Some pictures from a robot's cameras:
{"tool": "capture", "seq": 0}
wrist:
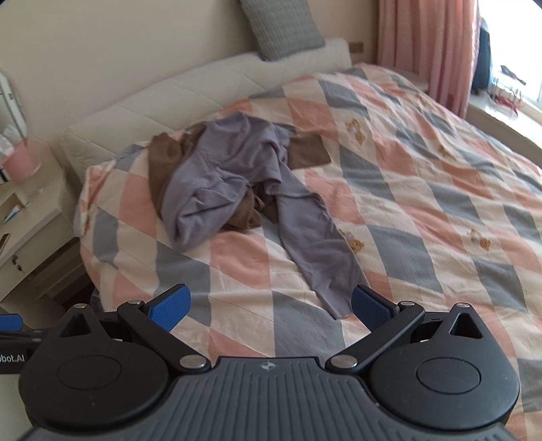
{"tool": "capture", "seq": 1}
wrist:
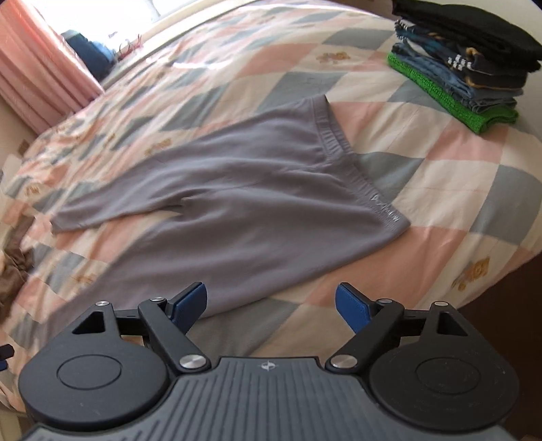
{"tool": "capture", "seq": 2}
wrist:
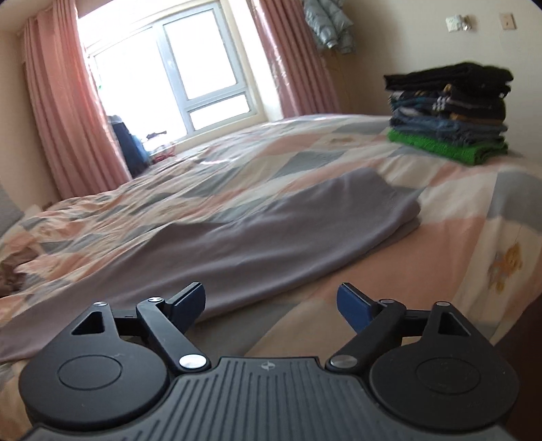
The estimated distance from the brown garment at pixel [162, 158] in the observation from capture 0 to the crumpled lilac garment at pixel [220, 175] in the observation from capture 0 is 19.4 centimeters.
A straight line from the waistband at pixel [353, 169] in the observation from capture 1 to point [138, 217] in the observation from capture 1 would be 40.0 centimeters long.
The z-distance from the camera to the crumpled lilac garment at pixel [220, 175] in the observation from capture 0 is 55.0 centimeters.
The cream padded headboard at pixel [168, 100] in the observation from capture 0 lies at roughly 81.4 centimeters from the camera.
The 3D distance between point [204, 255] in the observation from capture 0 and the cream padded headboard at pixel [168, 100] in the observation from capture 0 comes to 64.6 centimeters.
